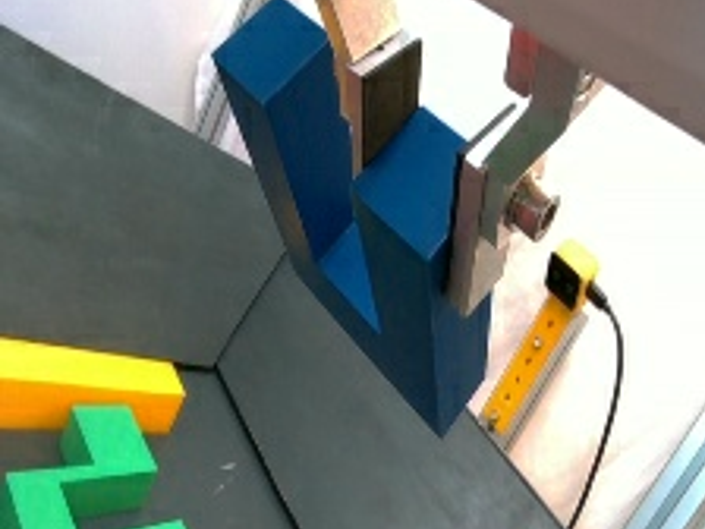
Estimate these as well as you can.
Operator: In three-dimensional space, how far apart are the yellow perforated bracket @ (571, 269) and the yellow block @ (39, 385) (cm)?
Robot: 47.9
